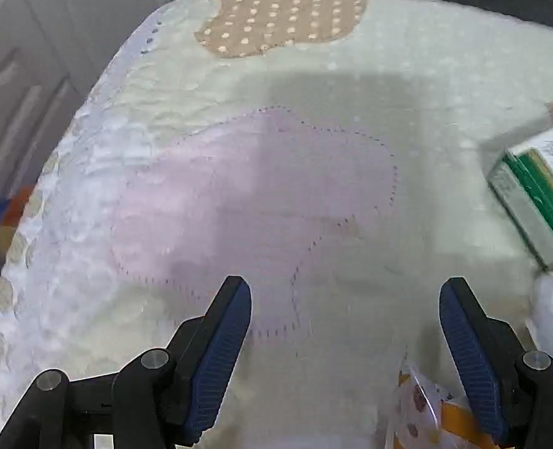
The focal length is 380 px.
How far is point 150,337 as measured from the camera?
14.5 centimetres

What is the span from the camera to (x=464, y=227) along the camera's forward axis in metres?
0.15

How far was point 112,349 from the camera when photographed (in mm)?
144

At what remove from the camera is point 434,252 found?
144 millimetres

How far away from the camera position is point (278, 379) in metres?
0.13

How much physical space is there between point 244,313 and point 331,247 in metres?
0.05

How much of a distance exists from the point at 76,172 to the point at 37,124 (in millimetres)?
479

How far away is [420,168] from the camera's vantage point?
0.16m

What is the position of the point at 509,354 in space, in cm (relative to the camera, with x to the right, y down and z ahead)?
(5.2, 3.2, 7.3)

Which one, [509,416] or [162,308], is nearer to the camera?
[509,416]

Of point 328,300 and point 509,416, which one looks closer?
point 509,416

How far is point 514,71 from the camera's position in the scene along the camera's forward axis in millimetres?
177

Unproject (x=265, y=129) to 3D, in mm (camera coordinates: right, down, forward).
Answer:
(-6, -45, 179)

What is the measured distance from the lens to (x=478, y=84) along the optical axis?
0.17 meters

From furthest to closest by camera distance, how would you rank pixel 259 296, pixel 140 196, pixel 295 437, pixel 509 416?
pixel 140 196 → pixel 259 296 → pixel 295 437 → pixel 509 416

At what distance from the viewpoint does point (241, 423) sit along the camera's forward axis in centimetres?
12.7

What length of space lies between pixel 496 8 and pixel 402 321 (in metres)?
1.27

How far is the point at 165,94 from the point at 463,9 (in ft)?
0.65

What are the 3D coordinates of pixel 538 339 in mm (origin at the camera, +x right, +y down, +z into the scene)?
(98, 47, 118)

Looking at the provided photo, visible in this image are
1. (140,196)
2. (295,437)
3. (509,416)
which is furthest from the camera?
(140,196)

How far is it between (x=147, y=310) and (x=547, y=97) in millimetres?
230

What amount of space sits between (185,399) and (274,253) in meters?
0.09

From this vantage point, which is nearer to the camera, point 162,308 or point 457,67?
point 162,308
